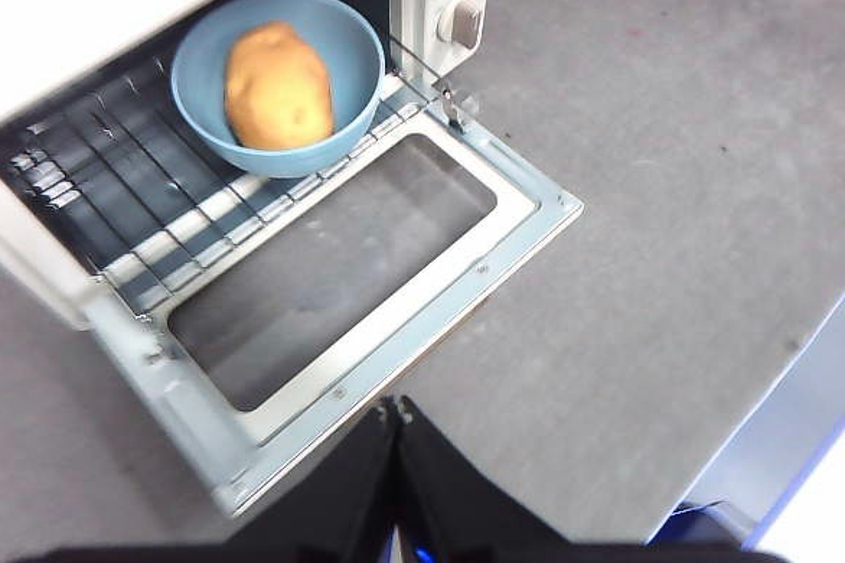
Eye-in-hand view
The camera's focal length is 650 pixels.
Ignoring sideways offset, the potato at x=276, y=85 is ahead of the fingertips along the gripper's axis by 30.6 cm.
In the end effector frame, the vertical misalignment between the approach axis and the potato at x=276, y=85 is 4.6 cm up.
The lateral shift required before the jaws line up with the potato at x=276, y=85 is 7.2 cm left.
